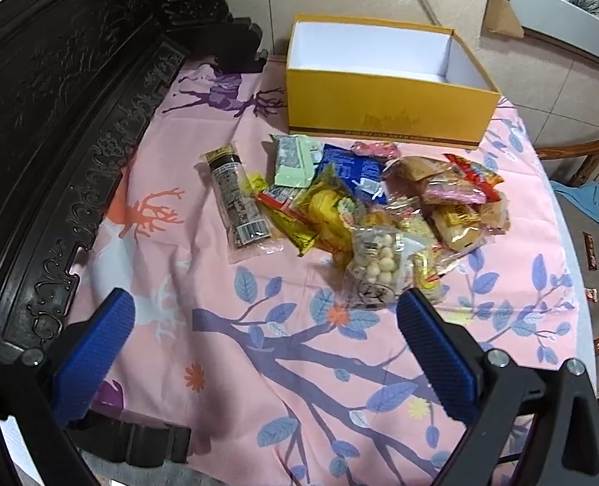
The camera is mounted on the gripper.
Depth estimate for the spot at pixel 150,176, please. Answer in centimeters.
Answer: I'd say 43.2cm.
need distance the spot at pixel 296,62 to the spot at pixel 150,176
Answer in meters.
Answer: About 0.322m, straight-line.
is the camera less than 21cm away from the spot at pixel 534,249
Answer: No.
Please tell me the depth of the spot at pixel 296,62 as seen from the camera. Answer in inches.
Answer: Estimated at 20.0in.
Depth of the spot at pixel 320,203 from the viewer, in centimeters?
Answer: The spot at pixel 320,203 sits about 34.0cm away.
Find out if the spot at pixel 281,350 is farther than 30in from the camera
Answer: No.
